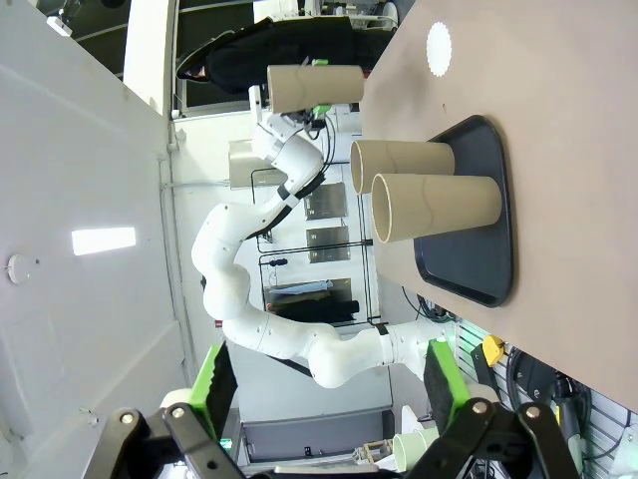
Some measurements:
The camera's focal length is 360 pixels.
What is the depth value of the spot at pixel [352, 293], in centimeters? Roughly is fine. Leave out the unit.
437
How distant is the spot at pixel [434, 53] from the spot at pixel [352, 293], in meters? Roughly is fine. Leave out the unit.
3.94
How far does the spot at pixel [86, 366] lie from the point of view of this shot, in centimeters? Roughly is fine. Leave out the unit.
220
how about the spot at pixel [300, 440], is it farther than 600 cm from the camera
nope
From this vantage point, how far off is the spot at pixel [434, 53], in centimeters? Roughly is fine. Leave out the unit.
54
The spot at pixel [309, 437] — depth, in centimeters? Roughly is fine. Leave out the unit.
444
